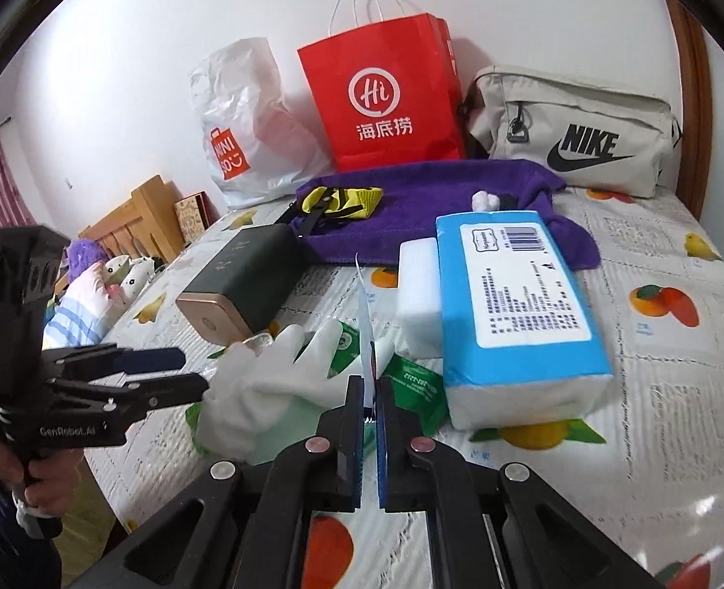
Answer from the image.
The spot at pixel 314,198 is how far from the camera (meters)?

~0.416 m

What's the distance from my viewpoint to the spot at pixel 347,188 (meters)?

~0.447 m

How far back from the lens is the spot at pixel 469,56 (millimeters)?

~390 mm

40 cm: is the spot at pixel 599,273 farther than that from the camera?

no

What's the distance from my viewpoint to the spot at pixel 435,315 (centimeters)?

~17.7 cm

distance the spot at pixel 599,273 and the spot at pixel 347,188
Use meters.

~0.362 m

